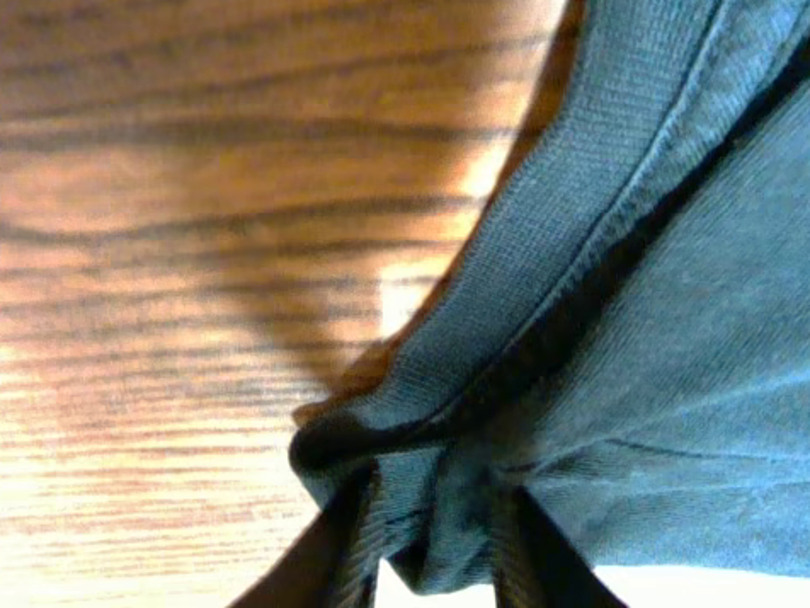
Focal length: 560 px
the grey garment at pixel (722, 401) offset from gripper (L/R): 0.05 meters to the right
